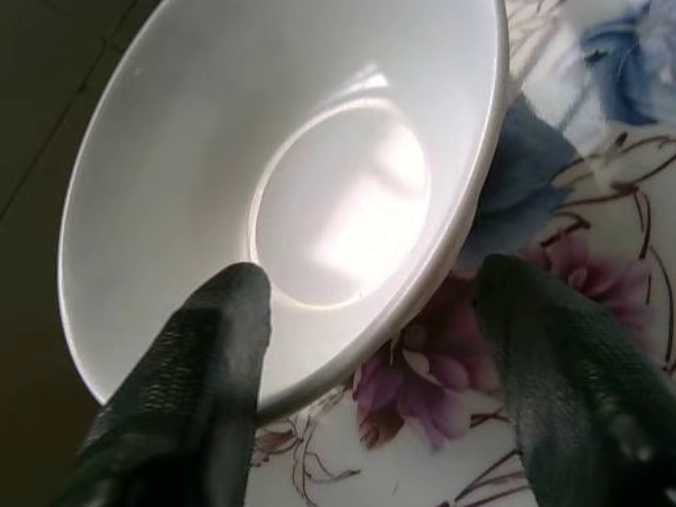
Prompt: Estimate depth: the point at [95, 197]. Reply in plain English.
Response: The range from the camera to the point at [95, 197] is 17.1 centimetres.

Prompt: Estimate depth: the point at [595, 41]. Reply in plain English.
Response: The range from the camera to the point at [595, 41] is 13.2 centimetres.

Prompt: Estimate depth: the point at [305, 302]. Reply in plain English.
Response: The range from the camera to the point at [305, 302] is 15.9 centimetres.

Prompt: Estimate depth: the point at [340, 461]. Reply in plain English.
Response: The range from the camera to the point at [340, 461] is 14.0 centimetres.

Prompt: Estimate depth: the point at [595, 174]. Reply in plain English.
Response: The range from the camera to the point at [595, 174] is 12.5 centimetres.

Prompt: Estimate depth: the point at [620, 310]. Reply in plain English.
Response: The range from the camera to the point at [620, 310] is 11.2 centimetres.

